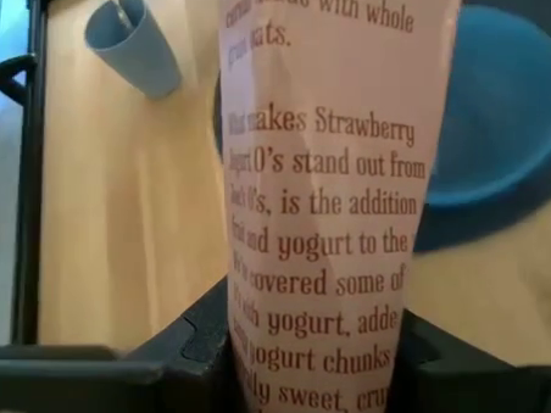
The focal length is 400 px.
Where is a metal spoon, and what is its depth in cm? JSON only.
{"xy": [123, 15], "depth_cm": 43.3}
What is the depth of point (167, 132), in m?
0.475
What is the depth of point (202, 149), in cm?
44.8
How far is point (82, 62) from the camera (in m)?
0.575
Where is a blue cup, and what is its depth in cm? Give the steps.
Position in the image: (137, 54)
Opposite edges: (108, 64), (161, 34)
Apparent span = √((161 - 108)² + (64 - 34)²) = 61 px
Real span ≈ 6.6 cm
Distance = focal length · real span / apparent span = 400 · 6.6 / 61 = 43.3 cm
